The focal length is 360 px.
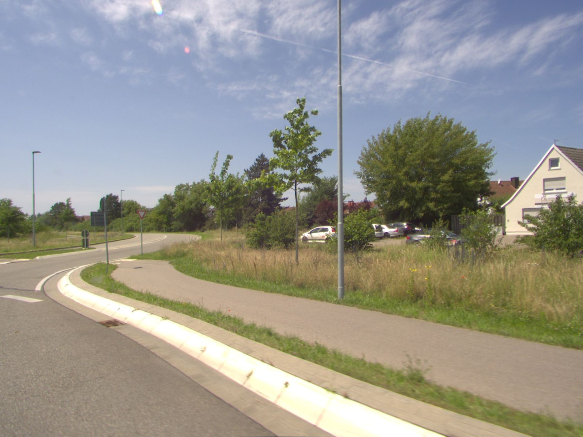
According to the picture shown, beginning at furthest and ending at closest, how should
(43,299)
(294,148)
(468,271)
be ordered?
(294,148), (468,271), (43,299)

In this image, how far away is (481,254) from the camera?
10.9 metres

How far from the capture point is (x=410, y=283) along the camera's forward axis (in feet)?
25.4

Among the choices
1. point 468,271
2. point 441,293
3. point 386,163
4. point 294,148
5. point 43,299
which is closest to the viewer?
point 441,293

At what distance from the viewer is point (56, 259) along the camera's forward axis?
19588mm

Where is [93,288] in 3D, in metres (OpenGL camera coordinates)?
(-4.70, -1.60, -8.30)

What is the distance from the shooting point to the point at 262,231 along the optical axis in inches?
807

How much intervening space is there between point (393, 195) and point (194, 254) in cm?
3037

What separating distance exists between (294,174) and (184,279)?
17.2 feet

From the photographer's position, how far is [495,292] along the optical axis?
6675 mm

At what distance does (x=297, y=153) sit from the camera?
40.9 feet

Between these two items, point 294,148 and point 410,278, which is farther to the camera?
point 294,148

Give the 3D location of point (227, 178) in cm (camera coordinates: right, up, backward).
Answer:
(-512, 308, -2837)

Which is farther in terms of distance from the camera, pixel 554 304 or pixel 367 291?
pixel 367 291

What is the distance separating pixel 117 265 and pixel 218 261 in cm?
479

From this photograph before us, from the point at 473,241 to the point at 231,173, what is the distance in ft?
66.3

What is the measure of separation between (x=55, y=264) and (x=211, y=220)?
59716 millimetres

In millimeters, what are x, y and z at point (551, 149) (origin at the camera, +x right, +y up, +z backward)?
(24101, 6131, -34302)

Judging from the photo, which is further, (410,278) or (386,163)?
(386,163)

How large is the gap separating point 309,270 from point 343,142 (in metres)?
4.29

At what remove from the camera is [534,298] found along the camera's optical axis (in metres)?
6.35

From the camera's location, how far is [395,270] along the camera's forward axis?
27.2 feet

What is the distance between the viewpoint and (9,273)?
12.7 metres
